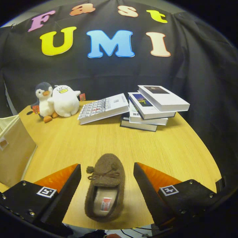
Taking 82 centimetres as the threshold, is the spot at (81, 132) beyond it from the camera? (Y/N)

N

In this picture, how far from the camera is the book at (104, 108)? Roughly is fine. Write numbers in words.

forty-eight centimetres

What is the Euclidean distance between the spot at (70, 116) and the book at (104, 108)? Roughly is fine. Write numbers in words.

twenty-one centimetres

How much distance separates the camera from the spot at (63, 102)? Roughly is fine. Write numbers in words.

forty-nine centimetres

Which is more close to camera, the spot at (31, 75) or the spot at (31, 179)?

the spot at (31, 179)

